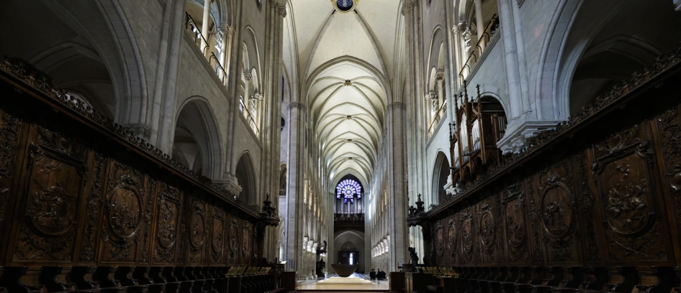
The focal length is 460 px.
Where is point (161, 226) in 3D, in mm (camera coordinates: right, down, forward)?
(-2854, 1270, 7320)

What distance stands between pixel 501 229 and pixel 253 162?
10.1 m

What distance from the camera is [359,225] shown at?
55438 millimetres

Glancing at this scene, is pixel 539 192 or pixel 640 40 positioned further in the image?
pixel 640 40

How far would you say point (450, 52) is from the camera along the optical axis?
1374 cm

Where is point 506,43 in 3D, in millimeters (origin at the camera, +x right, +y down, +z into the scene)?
(3218, -1993, 8883)

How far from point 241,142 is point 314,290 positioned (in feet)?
18.7

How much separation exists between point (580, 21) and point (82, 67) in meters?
10.8

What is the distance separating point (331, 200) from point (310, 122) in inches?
834

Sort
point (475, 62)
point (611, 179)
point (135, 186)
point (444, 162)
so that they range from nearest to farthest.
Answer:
point (611, 179) < point (135, 186) < point (475, 62) < point (444, 162)

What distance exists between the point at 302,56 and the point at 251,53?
11.6m

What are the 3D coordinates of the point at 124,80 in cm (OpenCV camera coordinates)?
(-364, -111, 770)

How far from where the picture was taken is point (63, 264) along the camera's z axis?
4.91 m

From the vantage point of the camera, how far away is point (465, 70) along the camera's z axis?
42.5ft

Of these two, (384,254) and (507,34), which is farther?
(384,254)

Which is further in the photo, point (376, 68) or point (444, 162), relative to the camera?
point (376, 68)

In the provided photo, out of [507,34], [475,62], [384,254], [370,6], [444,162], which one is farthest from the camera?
[384,254]

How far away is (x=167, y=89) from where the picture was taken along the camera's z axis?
8492mm

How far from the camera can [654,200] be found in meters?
4.30

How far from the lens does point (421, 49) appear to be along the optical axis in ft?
61.4

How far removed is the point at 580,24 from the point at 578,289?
4.70 metres

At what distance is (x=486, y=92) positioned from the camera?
1043 centimetres

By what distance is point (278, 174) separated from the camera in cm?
1956
